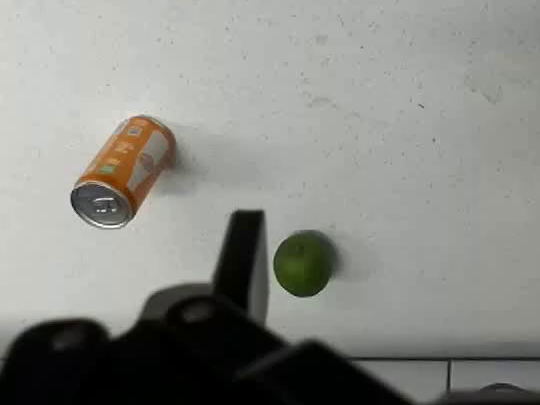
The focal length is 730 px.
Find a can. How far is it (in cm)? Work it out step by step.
Position in the image: (131, 161)
Opposite edges: (88, 222), (160, 123)
Span in pixels = sqrt((160 - 88)^2 + (222 - 123)^2) = 122 px
Physical span ≈ 11.2 cm
Depth = focal length * physical span / span in pixels = 730 * 11.2 / 122 = 67.0 cm
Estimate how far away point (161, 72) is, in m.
0.658
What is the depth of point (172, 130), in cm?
69.2
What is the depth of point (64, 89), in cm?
68.6
